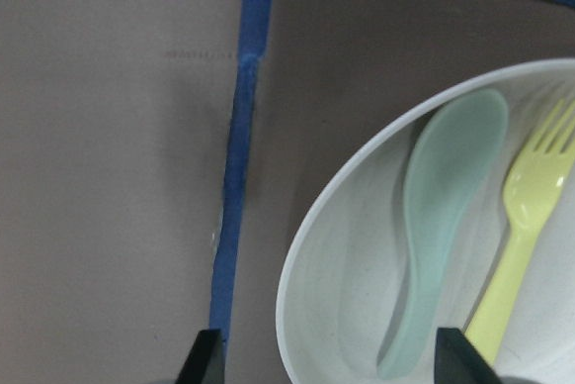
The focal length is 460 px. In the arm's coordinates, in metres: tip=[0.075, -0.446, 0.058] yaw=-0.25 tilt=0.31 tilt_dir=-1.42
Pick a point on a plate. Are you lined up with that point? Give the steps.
Plate: at (344, 272)
Where the gripper would land: (308, 262)
Gap right in the image ≈ 0.017 m
Gap up in the image ≈ -0.008 m
Image right, in the arm's axes = (cos(yaw), sin(yaw)) = (cos(-0.25), sin(-0.25)) = (0.969, -0.247)
Image up, in the arm's axes = (-sin(yaw), cos(yaw)) = (0.247, 0.969)
Move = gap right * image right + gap up * image up = 0.017 * (0.969, -0.247) + (-0.008) * (0.247, 0.969) = (0.014, -0.012) m
Target = tip + move = (0.075, -0.446) + (0.014, -0.012) = (0.089, -0.458) m
Distance to move = sqrt(0.014^2 + (-0.012)^2) = 0.018 m
Lined up (within 0.02 m)? 0.018 < 0.02, so yes
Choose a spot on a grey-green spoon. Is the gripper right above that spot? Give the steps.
Grey-green spoon: at (456, 148)
Where the gripper would land: (308, 262)
Gap right in the image ≈ 0.063 m
Gap up in the image ≈ 0.049 m
Image right, in the arm's axes = (cos(yaw), sin(yaw)) = (cos(-0.25), sin(-0.25)) = (0.969, -0.247)
Image up, in the arm's axes = (-sin(yaw), cos(yaw)) = (0.247, 0.969)
Move = gap right * image right + gap up * image up = 0.063 * (0.969, -0.247) + 0.049 * (0.247, 0.969) = (0.073, 0.032) m
Target = tip + move = (0.075, -0.446) + (0.073, 0.032) = (0.148, -0.414) m
Distance to move = sqrt(0.073^2 + 0.032^2) = 0.080 m
Lined up (within 0.02 m)? 0.080 >= 0.02, so no
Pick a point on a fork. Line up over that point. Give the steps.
Fork: at (539, 170)
Where the gripper would land: (308, 262)
Gap right in the image ≈ 0.095 m
Gap up in the image ≈ 0.041 m
Image right, in the arm's axes = (cos(yaw), sin(yaw)) = (cos(-0.25), sin(-0.25)) = (0.969, -0.247)
Image up, in the arm's axes = (-sin(yaw), cos(yaw)) = (0.247, 0.969)
Move = gap right * image right + gap up * image up = 0.095 * (0.969, -0.247) + 0.041 * (0.247, 0.969) = (0.102, 0.016) m
Target = tip + move = (0.075, -0.446) + (0.102, 0.016) = (0.177, -0.430) m
Distance to move = sqrt(0.102^2 + 0.016^2) = 0.103 m
Lined up before the move (within 0.02 m)? 0.103 >= 0.02, so no
